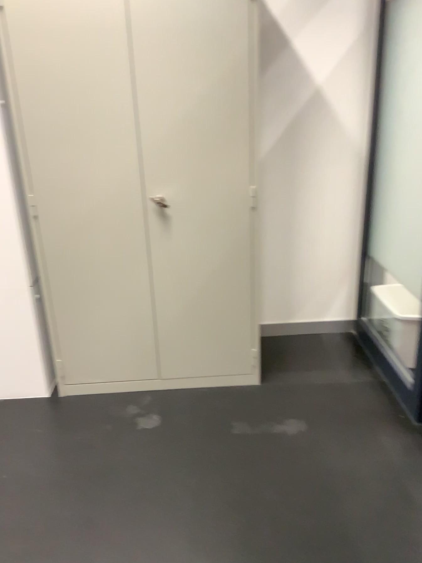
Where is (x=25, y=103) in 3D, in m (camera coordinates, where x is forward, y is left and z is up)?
(1.98, 0.74, 0.71)

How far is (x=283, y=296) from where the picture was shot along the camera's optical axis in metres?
2.93

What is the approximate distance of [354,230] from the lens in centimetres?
279

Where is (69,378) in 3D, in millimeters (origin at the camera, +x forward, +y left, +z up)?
(2458, 695, -478)

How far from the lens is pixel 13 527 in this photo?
1.72 meters

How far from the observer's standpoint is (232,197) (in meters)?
2.16

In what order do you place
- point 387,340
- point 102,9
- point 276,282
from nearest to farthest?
point 102,9, point 387,340, point 276,282

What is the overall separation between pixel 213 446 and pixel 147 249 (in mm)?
895

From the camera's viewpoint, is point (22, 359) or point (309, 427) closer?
point (309, 427)

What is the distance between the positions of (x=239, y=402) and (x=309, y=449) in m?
0.43

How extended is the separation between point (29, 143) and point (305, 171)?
140 cm

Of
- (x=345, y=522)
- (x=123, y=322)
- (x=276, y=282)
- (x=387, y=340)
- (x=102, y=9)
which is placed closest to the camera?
(x=345, y=522)

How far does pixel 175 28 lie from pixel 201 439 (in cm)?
166

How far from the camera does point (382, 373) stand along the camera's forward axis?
8.12ft

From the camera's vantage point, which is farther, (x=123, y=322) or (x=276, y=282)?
(x=276, y=282)

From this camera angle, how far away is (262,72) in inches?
97.2

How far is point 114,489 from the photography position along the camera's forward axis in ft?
6.13

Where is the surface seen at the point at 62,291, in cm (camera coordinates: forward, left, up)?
(229, 68, -5)

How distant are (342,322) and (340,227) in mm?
585

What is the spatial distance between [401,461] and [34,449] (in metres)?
1.49

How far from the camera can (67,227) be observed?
218 cm

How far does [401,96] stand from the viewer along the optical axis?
8.20 ft

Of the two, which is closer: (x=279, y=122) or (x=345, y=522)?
(x=345, y=522)
